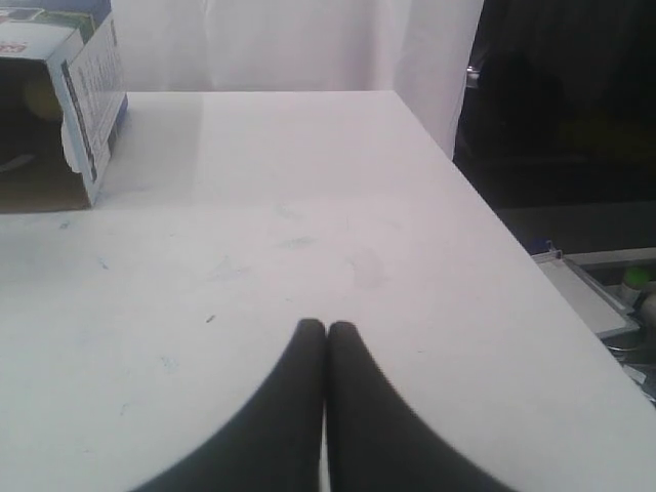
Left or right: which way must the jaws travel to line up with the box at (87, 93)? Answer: Left
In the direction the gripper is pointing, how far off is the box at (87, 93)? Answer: 0.381 m
